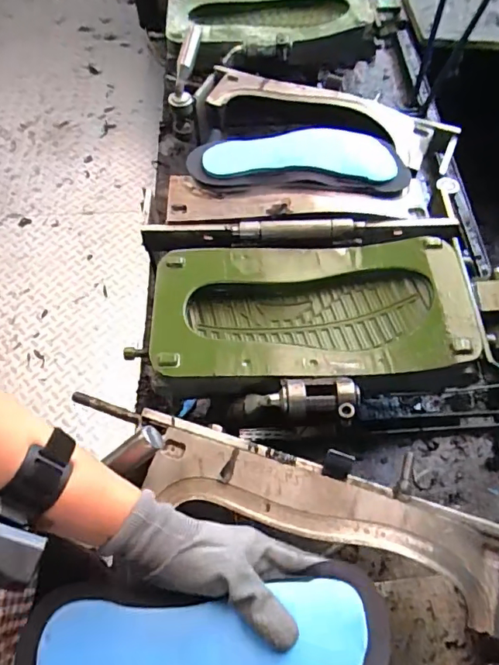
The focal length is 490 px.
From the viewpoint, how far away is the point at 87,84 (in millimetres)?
2043

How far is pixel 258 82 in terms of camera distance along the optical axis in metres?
0.739

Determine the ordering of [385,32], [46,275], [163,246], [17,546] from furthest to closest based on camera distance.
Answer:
1. [46,275]
2. [385,32]
3. [163,246]
4. [17,546]

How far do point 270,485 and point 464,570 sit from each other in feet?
0.584

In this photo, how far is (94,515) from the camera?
36.6 centimetres

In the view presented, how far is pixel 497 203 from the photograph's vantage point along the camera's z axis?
146.5 cm

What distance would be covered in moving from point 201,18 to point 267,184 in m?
0.445

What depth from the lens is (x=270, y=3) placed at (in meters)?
0.876

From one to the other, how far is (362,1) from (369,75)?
0.587 ft

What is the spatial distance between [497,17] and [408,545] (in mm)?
1197

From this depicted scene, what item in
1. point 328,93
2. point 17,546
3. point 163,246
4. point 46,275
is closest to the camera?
point 17,546

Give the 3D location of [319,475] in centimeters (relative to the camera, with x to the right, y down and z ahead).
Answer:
(6.6, 13.4, 45.8)

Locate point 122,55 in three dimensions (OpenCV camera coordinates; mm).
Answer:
(-556, -1208, 2138)

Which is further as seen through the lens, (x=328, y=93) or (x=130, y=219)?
(x=130, y=219)

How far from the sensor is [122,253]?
161.4 centimetres

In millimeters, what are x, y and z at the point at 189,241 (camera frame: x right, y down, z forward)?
(-76, -115, 617)

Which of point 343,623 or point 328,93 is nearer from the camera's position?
point 343,623

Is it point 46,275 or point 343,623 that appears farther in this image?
point 46,275

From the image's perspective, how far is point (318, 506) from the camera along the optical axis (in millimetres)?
437

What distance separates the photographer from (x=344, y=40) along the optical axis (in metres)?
0.802

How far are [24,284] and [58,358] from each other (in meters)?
0.301

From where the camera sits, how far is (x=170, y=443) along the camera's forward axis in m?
0.479

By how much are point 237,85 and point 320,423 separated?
522 mm
